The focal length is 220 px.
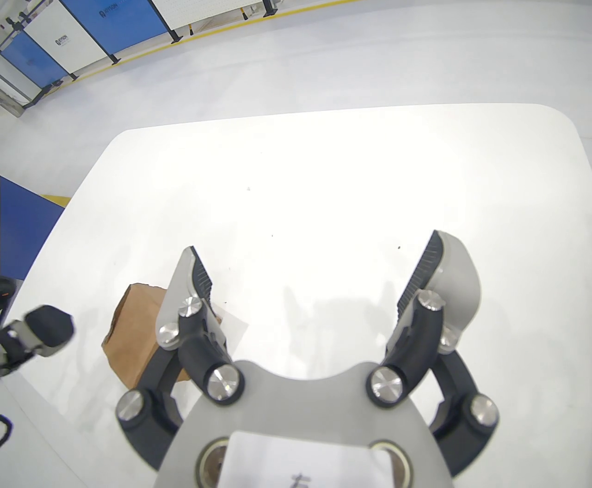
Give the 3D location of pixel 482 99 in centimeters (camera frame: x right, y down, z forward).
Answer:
(97.2, -73.2, 113.8)

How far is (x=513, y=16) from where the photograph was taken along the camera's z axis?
4.396 feet

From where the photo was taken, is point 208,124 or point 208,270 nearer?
point 208,270

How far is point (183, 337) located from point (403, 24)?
93.82 inches

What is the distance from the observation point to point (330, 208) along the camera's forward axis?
1.031ft

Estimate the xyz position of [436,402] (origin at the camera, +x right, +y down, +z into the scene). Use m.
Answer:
(0.124, 0.155, 0.196)

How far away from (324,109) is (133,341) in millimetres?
1540

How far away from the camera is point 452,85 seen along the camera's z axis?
1226mm

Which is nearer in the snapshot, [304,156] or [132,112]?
[304,156]

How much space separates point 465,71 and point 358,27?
3.346 feet

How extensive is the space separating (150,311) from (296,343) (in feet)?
0.536

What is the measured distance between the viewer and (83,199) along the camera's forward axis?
51.0cm

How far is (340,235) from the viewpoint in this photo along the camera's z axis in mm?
293

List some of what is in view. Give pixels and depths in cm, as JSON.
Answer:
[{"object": "carton", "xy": [131, 332], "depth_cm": 22.4}]

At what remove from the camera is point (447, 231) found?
0.259 m

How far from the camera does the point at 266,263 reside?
1.000 ft

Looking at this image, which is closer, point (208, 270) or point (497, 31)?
point (208, 270)

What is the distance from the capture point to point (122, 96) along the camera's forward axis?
8.204 ft
